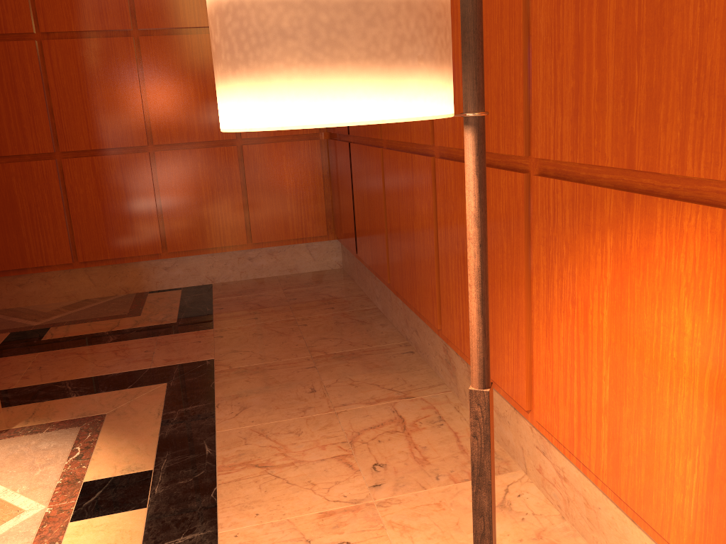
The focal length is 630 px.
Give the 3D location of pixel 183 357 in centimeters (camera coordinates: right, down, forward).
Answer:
(-97, 60, 341)

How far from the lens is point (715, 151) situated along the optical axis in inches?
44.1

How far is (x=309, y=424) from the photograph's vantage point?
259 centimetres

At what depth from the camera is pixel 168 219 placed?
4668 mm

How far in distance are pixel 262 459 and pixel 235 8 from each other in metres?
1.99

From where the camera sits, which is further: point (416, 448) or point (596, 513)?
point (416, 448)

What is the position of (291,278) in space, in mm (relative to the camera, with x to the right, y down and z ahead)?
(-559, 248, 4880)

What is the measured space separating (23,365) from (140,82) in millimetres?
2106

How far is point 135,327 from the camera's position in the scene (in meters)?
3.96

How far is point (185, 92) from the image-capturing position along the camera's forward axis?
14.8 feet

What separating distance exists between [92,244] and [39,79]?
1.18 meters

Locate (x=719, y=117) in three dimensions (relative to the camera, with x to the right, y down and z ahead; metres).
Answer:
(0.62, -0.23, 1.10)

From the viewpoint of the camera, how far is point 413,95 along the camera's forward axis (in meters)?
0.69

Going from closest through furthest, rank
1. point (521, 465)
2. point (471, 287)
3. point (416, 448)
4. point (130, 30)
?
1. point (471, 287)
2. point (521, 465)
3. point (416, 448)
4. point (130, 30)

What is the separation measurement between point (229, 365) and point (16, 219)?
88.5 inches

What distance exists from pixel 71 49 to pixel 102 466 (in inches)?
121

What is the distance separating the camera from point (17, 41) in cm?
421

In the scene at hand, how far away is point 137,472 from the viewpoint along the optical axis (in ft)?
7.60

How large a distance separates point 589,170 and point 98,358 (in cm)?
292

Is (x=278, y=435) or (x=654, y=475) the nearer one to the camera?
(x=654, y=475)

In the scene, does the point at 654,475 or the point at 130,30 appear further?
the point at 130,30

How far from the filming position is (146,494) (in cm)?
218

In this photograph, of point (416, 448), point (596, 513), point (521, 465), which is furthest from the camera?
point (416, 448)
